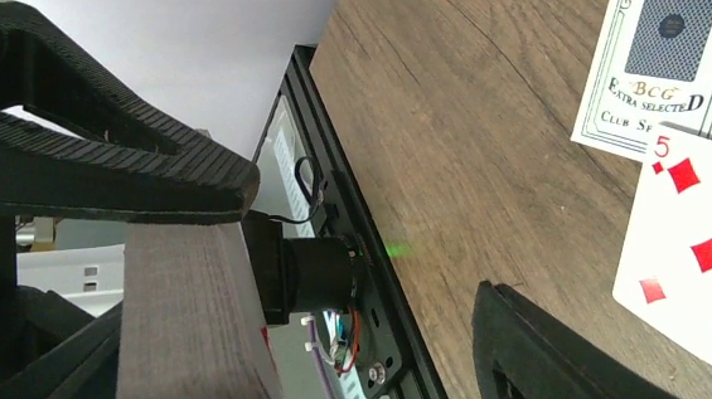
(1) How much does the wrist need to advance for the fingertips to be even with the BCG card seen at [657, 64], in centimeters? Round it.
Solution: Approximately 12 cm.
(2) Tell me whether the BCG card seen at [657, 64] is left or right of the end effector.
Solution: Looks like right.
